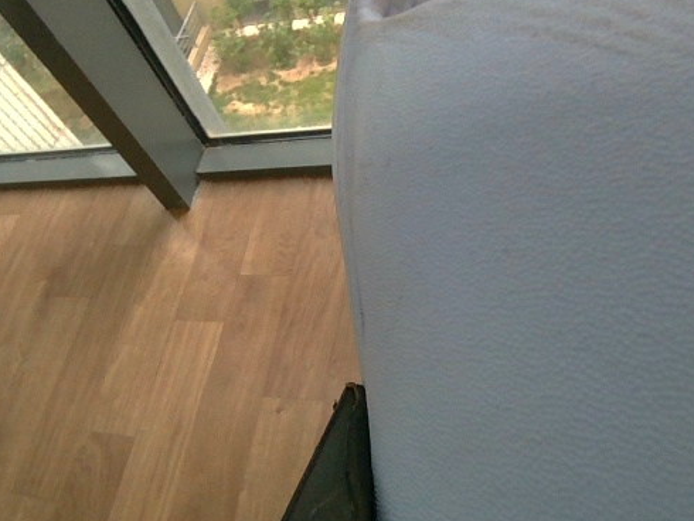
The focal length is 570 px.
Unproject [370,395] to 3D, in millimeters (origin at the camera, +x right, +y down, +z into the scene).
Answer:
(4, 21, 86)

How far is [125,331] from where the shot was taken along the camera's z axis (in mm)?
1046

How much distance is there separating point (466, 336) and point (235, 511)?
834 mm

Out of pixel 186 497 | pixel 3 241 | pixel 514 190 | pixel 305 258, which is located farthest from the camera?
pixel 3 241

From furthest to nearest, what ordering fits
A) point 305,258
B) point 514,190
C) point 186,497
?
point 305,258 → point 186,497 → point 514,190

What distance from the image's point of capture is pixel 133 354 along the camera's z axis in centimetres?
101.3

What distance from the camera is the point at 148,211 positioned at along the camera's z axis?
1.21 m

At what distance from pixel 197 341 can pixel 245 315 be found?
0.10 metres

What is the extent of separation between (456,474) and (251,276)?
996 mm

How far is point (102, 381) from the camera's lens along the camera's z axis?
996 millimetres

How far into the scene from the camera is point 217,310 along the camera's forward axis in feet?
3.35

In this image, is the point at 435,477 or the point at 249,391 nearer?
the point at 435,477

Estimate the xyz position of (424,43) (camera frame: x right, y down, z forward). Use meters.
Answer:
(0.010, -0.028, 0.075)

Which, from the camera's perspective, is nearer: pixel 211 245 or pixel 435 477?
pixel 435 477

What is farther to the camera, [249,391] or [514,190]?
[249,391]

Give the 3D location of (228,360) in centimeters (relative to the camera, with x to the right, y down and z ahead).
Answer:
(-20.2, 17.1, 95.4)

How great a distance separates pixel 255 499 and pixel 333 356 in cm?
24.5

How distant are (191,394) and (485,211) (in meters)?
0.94

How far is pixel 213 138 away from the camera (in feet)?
3.73

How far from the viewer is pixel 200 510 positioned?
0.82 metres

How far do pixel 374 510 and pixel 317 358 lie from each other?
0.85 metres

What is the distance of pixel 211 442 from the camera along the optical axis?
2.874 feet

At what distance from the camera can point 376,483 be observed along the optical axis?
73mm
